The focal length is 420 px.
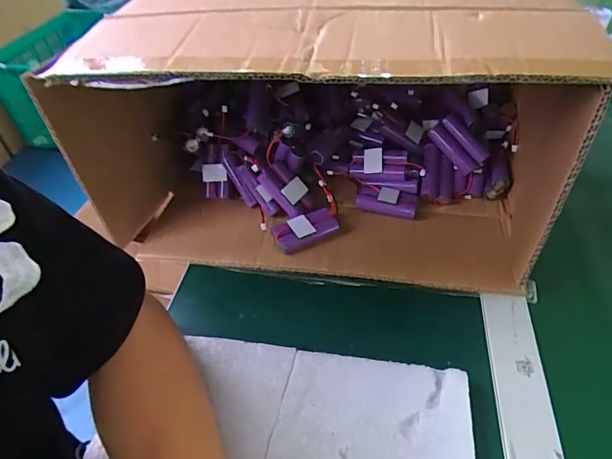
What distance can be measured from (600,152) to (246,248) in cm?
37.6

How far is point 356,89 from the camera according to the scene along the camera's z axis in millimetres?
484

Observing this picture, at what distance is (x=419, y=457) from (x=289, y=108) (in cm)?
36.9

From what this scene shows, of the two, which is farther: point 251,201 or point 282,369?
point 251,201

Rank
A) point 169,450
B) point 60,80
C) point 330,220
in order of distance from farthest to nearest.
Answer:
point 330,220
point 60,80
point 169,450

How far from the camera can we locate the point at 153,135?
47.8 cm

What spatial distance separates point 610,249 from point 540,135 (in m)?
0.14

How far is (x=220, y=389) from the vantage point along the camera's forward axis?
0.34 metres

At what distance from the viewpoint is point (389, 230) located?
45.3 centimetres

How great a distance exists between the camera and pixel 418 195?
484mm

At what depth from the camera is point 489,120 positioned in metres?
0.49

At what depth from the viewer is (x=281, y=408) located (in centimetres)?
32.7

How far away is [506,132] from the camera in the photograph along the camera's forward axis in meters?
0.49

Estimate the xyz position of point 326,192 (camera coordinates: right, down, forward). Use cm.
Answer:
(2.4, -4.2, 48.6)

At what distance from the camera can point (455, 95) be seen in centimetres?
51.5

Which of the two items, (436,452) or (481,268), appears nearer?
(436,452)

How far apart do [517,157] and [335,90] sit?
224 mm

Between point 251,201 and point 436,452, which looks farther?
point 251,201

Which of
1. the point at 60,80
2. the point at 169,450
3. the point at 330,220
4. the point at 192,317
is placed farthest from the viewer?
the point at 330,220

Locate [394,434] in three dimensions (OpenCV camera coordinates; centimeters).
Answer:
(6.5, 15.0, 31.0)

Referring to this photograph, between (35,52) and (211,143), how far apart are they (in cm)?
170.7

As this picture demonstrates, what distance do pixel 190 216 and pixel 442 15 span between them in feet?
1.09

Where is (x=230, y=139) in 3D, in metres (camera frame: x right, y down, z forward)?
(-0.087, -0.104, 0.489)
